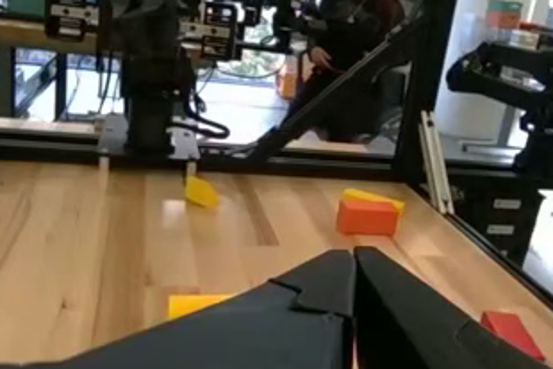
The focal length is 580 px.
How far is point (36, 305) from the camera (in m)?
0.42
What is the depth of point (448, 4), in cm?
77.2
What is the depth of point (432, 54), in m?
0.79
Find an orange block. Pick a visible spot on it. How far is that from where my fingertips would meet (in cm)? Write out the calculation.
Where the fingertips would meet: pixel (350, 274), depth ≈ 11.0 cm
Orange block: pixel (368, 218), depth ≈ 64.4 cm
Ahead = object depth - fingertip depth = 64.4 - 11.0 = 53.4 cm
Right of the fingertips ≈ 6.9 cm
Down from the fingertips ≈ 3.1 cm
Total distance = √(ahead² + right² + down²) = √(53.4² + 6.9² + 3.1²) = 53.9 cm
